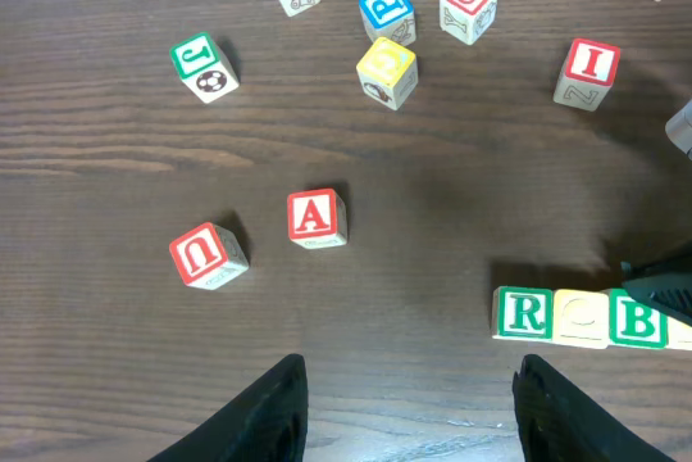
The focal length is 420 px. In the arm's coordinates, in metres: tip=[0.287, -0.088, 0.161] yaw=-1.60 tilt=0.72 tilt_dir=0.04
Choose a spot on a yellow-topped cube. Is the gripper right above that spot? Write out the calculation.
Yellow-topped cube: pixel (386, 68)
Where the gripper would land: (421, 355)
Error right in the image: about -0.023 m
Error up in the image: about 0.181 m
Image right, in the arm's axes = (cos(yaw), sin(yaw)) = (cos(-1.60), sin(-1.60)) = (-0.029, -1.000)
Image up, in the arm's axes = (-sin(yaw), cos(yaw)) = (1.000, -0.029)
Move = error right * image right + error up * image up = -0.023 * (-0.029, -1.000) + 0.181 * (1.000, -0.029) = (0.182, 0.018) m
New position = tip + move = (0.287, -0.088) + (0.182, 0.018) = (0.469, -0.070) m
Distance to move = sqrt(0.182^2 + 0.018^2) = 0.183 m
Lined up (within 0.02 m)? 0.183 >= 0.02, so no
